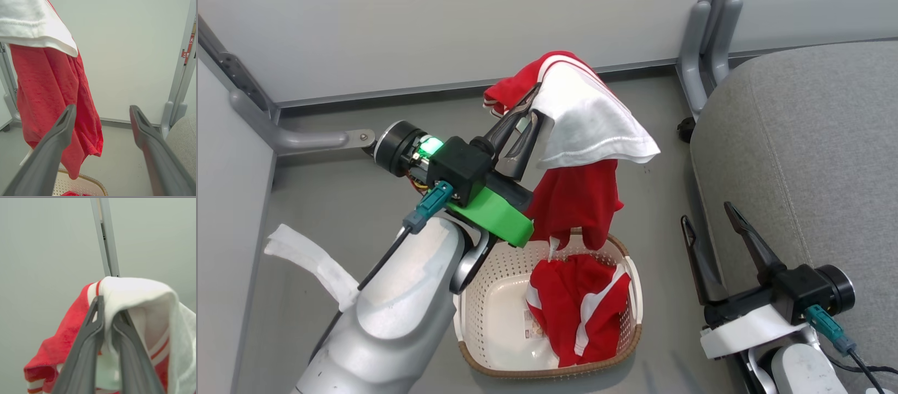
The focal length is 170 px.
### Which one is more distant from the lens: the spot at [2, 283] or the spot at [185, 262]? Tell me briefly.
The spot at [185, 262], by depth.

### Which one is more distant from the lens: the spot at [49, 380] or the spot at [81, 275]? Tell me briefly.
The spot at [81, 275], by depth.

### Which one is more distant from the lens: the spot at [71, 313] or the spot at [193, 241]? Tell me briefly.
The spot at [193, 241], by depth.

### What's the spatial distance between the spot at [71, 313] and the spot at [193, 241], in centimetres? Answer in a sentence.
It comes to 124.9 centimeters.

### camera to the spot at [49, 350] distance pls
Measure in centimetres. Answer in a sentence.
I'd estimate 10.1 centimeters.

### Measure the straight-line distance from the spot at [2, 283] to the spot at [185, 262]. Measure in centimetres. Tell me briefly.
Looks like 105.3 centimeters.

